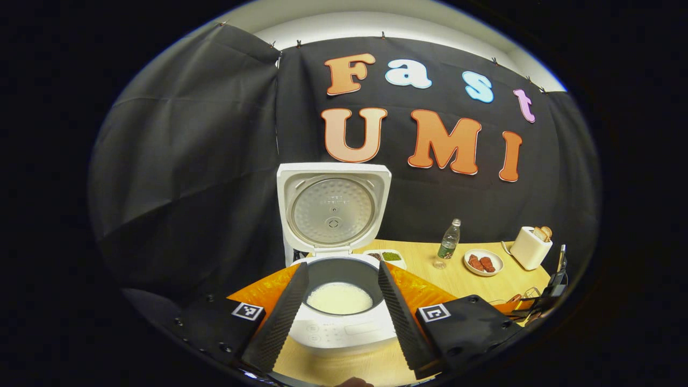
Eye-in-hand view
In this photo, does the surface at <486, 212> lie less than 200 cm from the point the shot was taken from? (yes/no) Yes
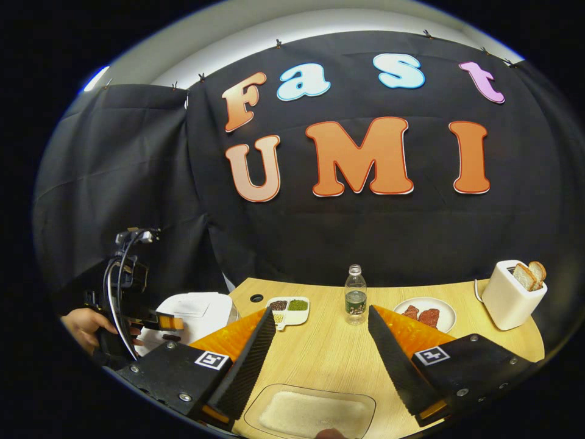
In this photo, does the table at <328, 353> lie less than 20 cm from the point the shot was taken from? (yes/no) No
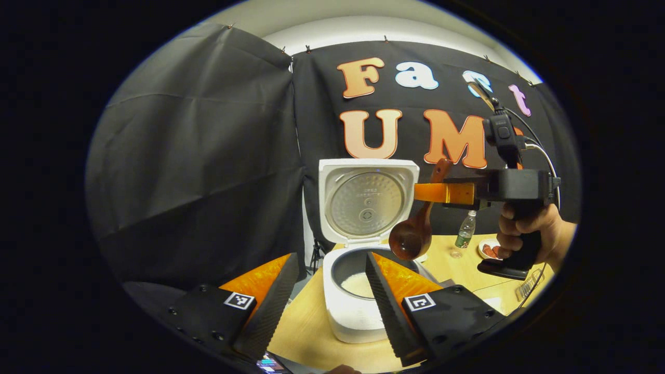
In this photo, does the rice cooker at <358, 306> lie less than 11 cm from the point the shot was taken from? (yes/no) No
